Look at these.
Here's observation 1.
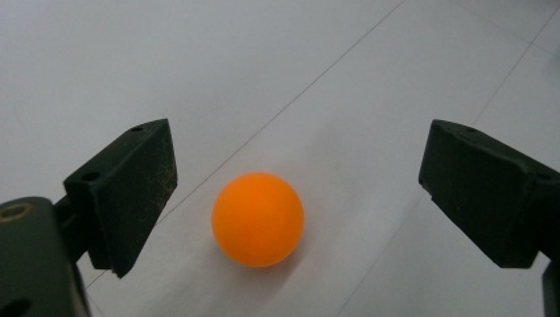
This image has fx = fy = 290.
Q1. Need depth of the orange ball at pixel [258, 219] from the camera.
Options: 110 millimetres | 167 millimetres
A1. 110 millimetres

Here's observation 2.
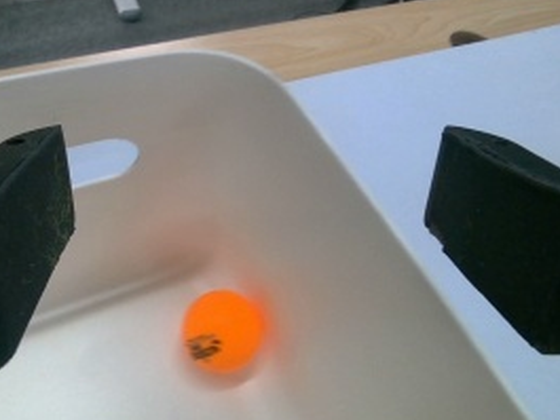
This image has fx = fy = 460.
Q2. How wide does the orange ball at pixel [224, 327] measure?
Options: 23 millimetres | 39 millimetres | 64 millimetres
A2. 39 millimetres

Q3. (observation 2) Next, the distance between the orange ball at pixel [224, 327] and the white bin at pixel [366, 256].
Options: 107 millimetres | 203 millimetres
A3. 107 millimetres

